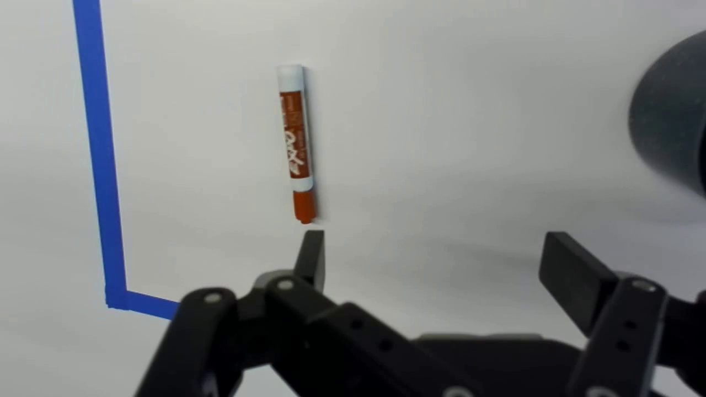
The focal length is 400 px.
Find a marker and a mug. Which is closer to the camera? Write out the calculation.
Marker: pixel (297, 135), depth: about 30.1 cm
Mug: pixel (669, 116), depth: about 21.4 cm
Comparison: 21.4 < 30.1
Closer: mug
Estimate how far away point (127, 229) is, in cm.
38.3
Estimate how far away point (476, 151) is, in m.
0.294
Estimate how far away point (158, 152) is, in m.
0.345
